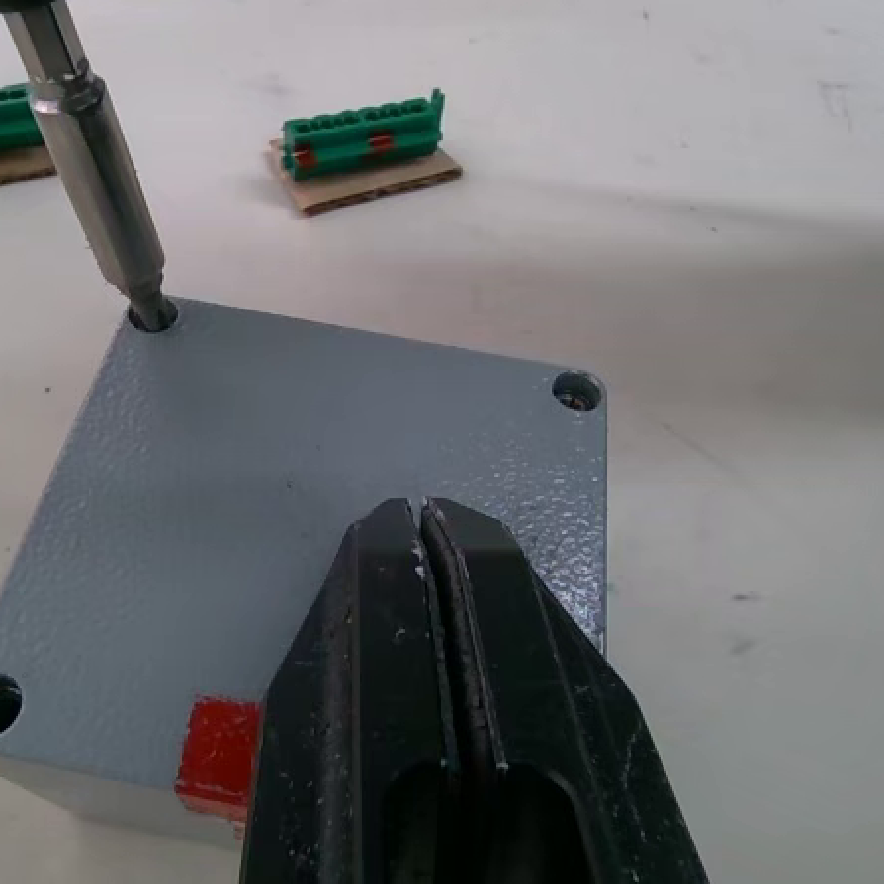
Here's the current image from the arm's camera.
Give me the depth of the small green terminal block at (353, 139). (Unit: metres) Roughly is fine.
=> around 0.22 metres
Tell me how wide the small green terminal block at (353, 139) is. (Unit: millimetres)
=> around 15 millimetres
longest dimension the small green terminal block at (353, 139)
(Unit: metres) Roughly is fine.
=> around 0.05 metres
